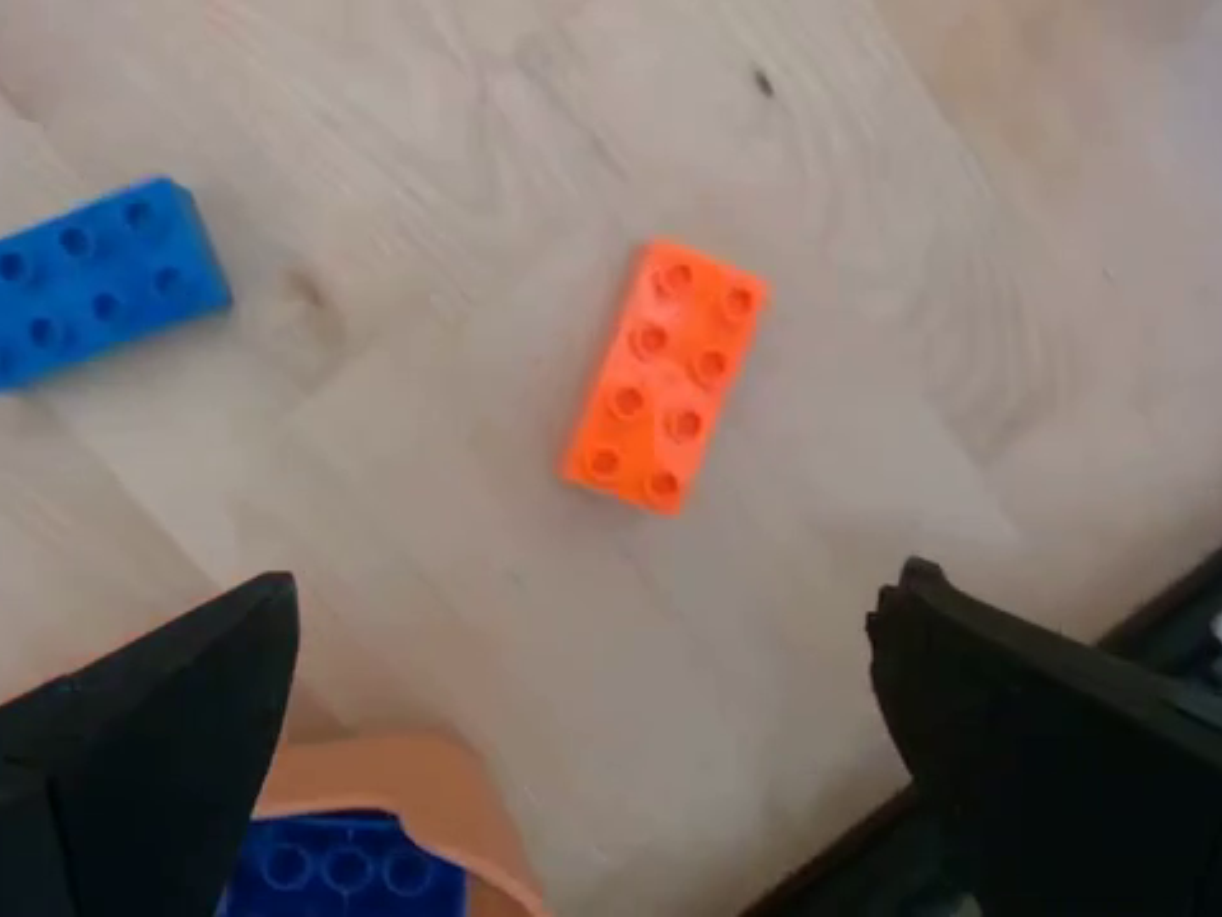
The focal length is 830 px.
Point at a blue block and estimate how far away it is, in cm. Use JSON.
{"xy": [72, 281], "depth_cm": 18.8}
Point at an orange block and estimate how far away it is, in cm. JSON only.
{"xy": [665, 375], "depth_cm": 20.2}
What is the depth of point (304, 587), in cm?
22.2
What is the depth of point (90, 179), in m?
0.203
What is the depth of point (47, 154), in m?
0.202
